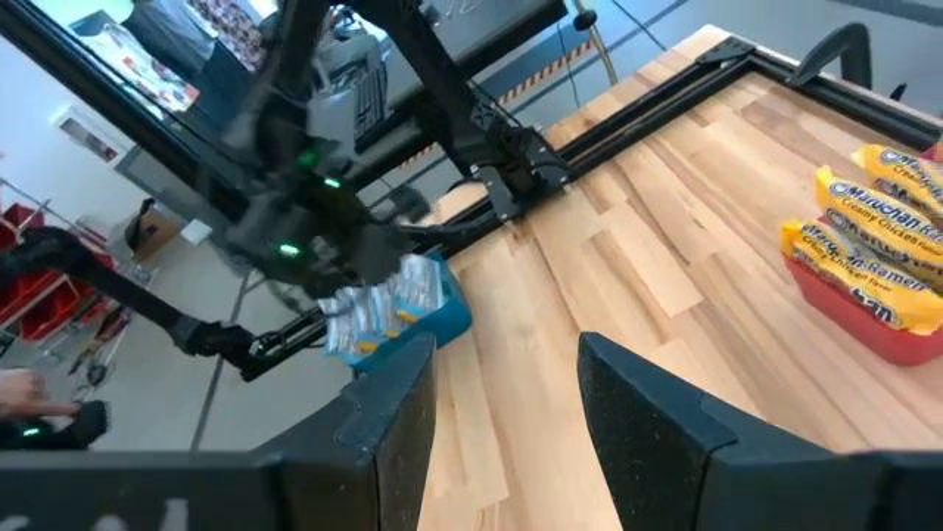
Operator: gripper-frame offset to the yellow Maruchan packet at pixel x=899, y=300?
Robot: In the end effector's own frame, reaching the yellow Maruchan packet at pixel x=899, y=300 takes a move of 0.292m right, 0.081m down and 0.208m forward.
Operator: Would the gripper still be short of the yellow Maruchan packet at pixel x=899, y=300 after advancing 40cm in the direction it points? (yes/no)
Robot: No
